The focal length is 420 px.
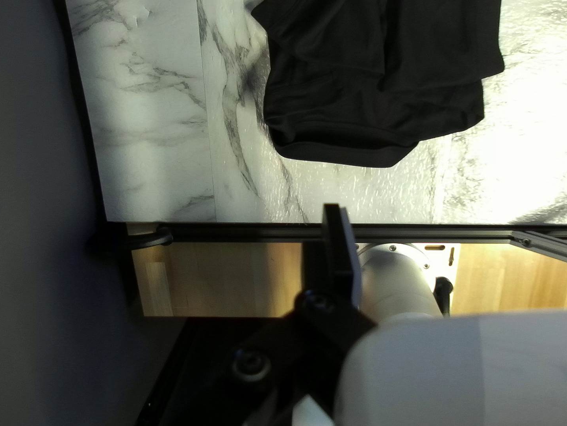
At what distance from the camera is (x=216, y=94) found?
0.536 m

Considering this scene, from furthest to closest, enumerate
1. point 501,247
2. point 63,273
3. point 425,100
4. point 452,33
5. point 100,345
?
point 100,345
point 501,247
point 63,273
point 425,100
point 452,33

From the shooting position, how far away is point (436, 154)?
543 millimetres

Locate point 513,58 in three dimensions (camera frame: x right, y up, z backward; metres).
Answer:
(0.267, 0.179, -0.496)

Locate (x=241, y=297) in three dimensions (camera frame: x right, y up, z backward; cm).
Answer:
(-6.4, -13.0, -65.4)

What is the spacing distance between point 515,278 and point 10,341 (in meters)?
0.642

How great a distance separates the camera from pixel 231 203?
0.590m

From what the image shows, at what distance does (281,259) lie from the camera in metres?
0.618

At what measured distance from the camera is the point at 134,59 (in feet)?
1.732

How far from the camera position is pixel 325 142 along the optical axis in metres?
0.524

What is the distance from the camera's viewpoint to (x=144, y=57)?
0.526 meters

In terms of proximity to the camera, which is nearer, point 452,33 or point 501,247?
point 452,33

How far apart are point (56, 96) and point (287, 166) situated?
29.6 cm

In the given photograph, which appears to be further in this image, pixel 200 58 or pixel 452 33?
pixel 200 58

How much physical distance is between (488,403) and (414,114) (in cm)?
49.2

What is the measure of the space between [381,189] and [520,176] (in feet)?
0.578

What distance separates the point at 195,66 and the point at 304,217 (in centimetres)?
23.9

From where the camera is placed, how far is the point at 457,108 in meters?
0.508

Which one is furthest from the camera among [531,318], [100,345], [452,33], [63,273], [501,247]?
[100,345]

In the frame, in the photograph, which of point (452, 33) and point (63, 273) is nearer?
point (452, 33)

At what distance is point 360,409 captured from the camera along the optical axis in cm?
6.5

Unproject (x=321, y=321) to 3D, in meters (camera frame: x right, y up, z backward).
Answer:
(0.009, -0.024, -0.095)

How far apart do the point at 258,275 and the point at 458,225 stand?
29.1 centimetres
